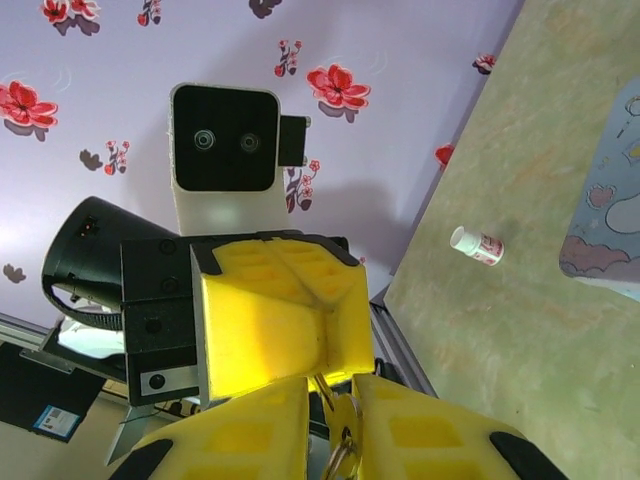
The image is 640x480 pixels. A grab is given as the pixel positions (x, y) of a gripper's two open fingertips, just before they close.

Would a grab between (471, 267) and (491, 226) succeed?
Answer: Yes

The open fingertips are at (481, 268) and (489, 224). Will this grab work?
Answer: Yes

